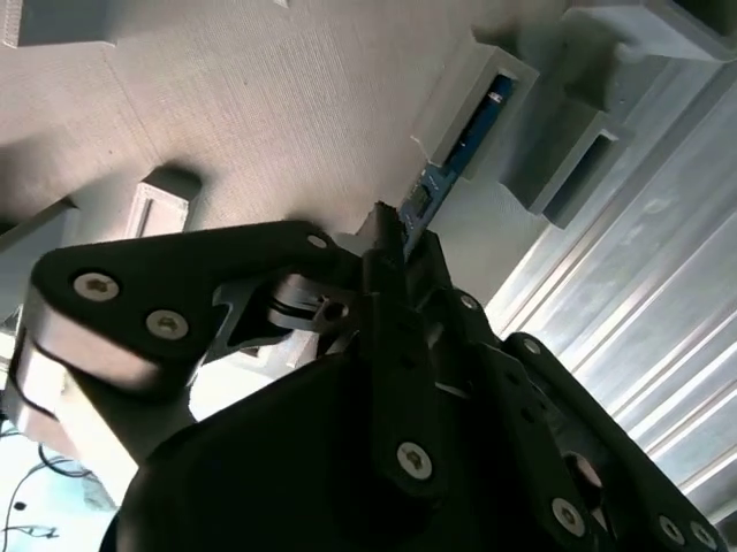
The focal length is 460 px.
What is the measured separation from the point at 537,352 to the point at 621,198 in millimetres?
87

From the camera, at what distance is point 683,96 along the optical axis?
0.15m

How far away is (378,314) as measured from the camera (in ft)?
0.31

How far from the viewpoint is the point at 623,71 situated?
0.478 feet

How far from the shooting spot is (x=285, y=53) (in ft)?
0.46

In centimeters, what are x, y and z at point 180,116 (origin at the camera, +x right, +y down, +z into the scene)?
(-6.2, -5.1, 15.0)

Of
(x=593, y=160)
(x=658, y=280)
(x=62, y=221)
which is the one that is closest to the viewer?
(x=593, y=160)

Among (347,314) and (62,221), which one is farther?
(62,221)

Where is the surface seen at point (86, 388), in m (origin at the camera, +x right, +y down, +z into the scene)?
(-0.044, 0.018, 0.071)

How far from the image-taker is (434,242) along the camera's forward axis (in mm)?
155

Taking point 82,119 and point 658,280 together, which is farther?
point 658,280

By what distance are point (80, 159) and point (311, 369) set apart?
128 millimetres

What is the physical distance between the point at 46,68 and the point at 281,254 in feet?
0.35

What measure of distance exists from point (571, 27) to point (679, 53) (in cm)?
3.4

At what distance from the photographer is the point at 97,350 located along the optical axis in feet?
0.23

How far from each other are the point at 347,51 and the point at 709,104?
0.13m

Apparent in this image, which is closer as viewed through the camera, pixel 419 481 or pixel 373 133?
pixel 419 481

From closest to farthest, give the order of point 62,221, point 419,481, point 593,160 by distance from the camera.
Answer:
point 419,481, point 593,160, point 62,221

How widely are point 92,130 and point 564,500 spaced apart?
16.9cm

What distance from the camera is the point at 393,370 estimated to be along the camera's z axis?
0.268 feet

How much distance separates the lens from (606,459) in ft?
0.31

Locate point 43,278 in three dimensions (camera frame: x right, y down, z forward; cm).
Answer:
(-5.1, 0.1, 7.1)

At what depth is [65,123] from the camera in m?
0.15
